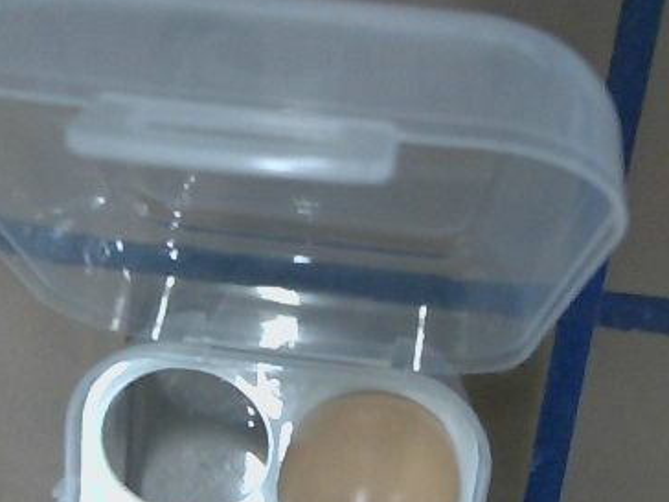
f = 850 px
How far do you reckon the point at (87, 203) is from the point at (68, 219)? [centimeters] 0.7
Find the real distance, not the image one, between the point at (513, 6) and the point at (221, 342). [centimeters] 10.7
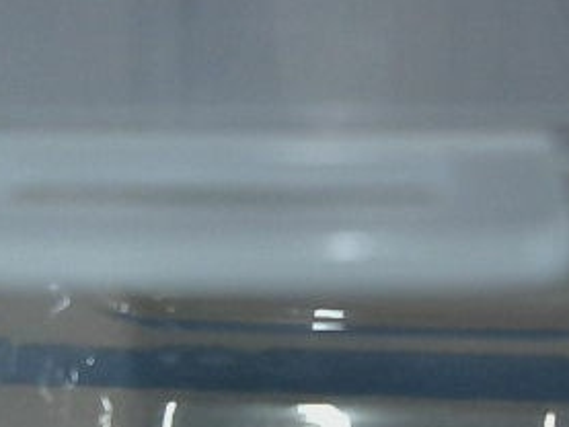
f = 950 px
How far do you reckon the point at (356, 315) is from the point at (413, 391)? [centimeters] 1.8
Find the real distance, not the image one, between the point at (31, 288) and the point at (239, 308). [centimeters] 4.0
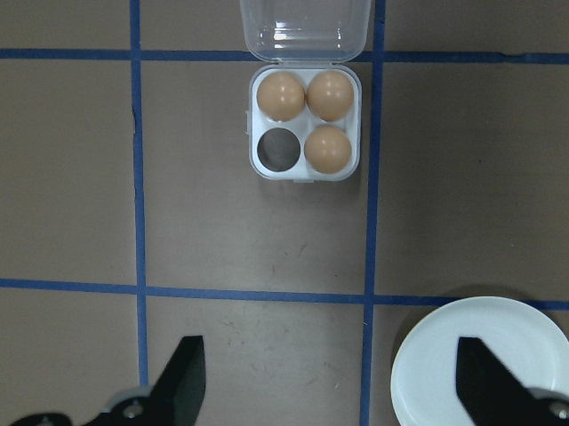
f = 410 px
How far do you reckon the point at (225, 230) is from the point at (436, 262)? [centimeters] 19.9
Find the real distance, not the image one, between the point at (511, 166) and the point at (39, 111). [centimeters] 43.8
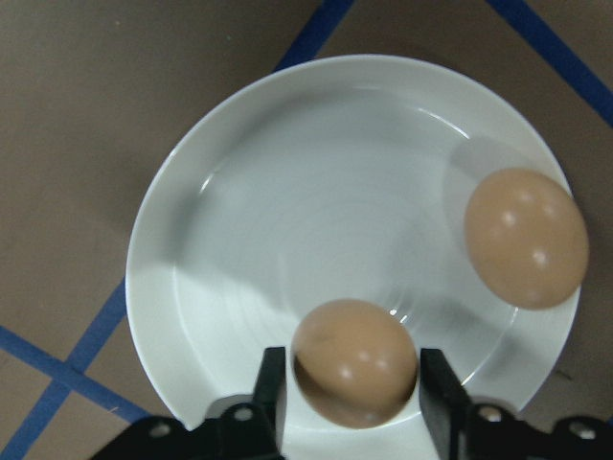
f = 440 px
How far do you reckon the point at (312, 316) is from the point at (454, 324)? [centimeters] 8.1
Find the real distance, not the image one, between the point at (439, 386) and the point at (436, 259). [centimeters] 7.8
